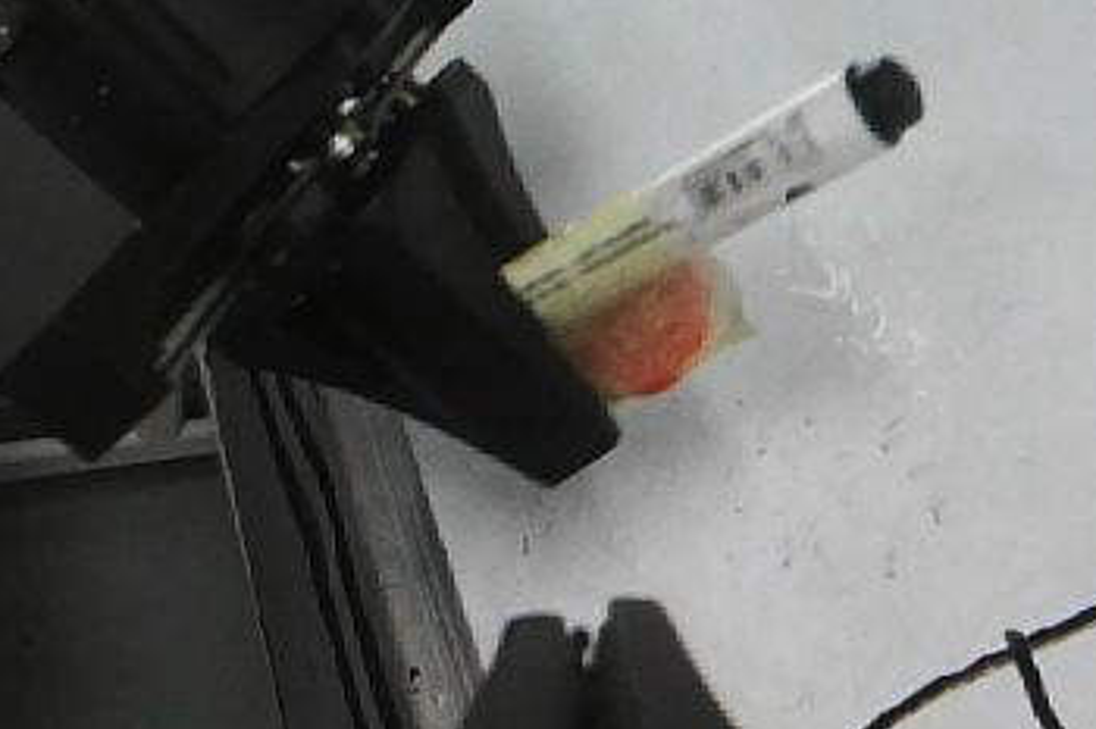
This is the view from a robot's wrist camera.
[request] The marker at (859, 107) — how long is it? In inches, please. Use a full sentence.
[reply] The span of the marker at (859, 107) along its longest direction is 3.2 inches.
[request] Measure the width of the marker at (859, 107) from the image. In inches, please. Use a full sentence.
[reply] A gripper closing on the marker at (859, 107) needs an opening of about 0.6 inches.
[request] In this picture, how far from the camera is the marker at (859, 107)? In inches, please. Use a full sentence.
[reply] The marker at (859, 107) is at a depth of 10.1 inches.
